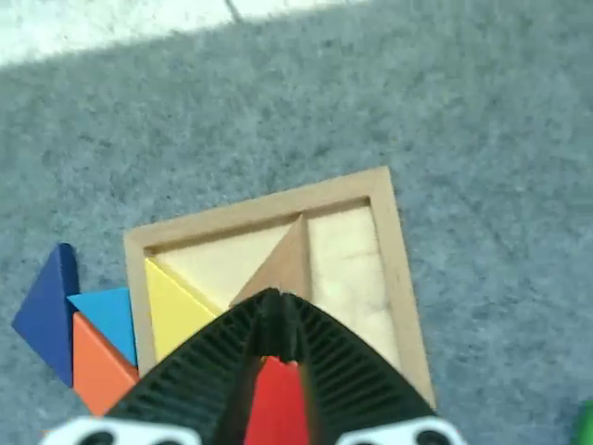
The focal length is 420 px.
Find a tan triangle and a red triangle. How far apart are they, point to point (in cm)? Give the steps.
Tan triangle: at (289, 263), depth ≈ 16.9 cm
Red triangle: at (279, 417), depth ≈ 16.2 cm
Offset across the image ≈ 5.9 cm
Depth offset = 16.9 - 16.2 = 0.7 cm
Total distance = sqrt(offset across the image^2 + depth offset^2) = sqrt(5.9^2 + 0.7^2) = 5.9 cm
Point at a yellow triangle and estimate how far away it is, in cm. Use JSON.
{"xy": [180, 311], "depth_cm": 17.7}
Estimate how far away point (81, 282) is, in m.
0.20
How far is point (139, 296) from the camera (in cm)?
18.4
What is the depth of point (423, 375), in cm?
15.0
